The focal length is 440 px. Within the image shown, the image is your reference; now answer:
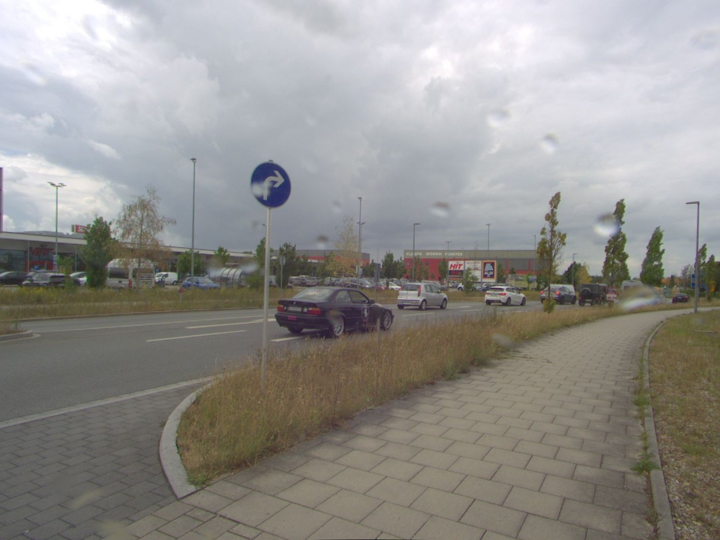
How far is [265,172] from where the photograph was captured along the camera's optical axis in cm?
583

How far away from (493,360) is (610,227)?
26.1m

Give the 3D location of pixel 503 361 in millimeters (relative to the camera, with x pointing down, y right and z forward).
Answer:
(1721, 2806, 8554)

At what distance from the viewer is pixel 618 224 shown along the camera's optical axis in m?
29.5

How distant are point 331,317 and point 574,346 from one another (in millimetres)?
6224

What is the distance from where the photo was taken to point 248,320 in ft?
51.5

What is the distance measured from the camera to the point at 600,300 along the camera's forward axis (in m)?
30.8

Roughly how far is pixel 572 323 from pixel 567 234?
5088 mm

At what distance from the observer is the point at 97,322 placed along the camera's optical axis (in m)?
14.1

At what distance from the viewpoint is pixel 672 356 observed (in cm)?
911

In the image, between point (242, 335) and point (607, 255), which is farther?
point (607, 255)

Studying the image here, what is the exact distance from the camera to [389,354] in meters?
9.04

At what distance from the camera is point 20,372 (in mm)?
6859

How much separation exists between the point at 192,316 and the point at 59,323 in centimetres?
438

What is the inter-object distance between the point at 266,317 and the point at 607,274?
23849mm

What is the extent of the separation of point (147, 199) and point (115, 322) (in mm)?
14072

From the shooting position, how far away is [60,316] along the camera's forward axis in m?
15.2

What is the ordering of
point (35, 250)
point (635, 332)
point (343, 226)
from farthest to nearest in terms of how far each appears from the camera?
point (35, 250) > point (343, 226) > point (635, 332)

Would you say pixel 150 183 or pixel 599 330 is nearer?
pixel 599 330

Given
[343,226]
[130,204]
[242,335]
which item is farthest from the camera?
[343,226]

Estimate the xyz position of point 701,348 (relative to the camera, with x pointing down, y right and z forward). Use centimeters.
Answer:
(194, 875, 1114)

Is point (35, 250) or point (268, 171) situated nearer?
point (268, 171)

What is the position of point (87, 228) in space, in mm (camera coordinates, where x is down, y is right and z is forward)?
(-2581, -17585, 28922)
